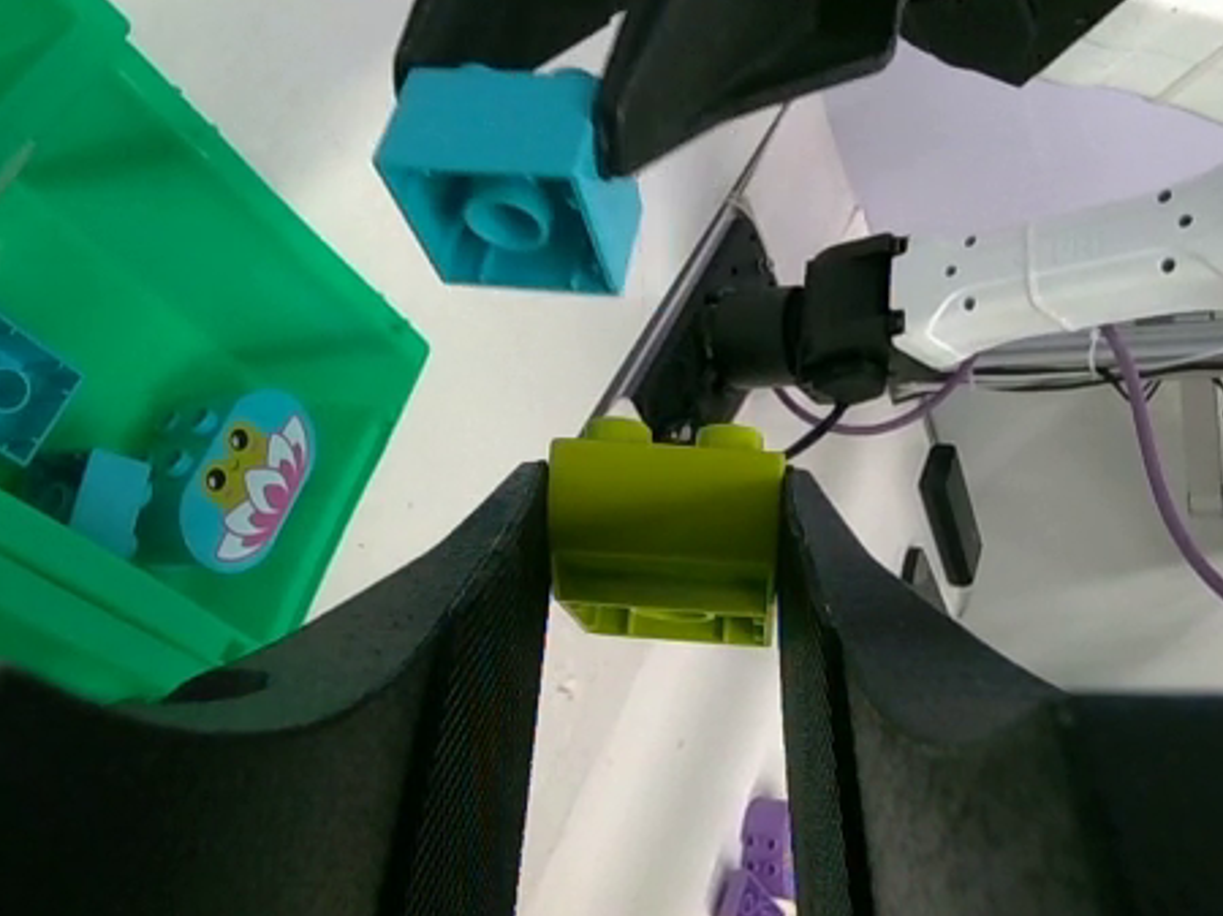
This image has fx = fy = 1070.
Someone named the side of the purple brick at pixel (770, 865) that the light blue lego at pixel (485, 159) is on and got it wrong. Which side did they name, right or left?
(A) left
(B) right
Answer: (B)
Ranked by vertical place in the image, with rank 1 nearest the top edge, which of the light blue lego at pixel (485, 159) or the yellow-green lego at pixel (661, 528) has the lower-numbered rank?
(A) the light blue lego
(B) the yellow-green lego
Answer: (A)
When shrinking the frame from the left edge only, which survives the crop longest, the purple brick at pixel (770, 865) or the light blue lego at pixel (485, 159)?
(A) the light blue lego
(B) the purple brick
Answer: (B)
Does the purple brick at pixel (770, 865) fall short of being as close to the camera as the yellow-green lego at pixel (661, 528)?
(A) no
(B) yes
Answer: (B)
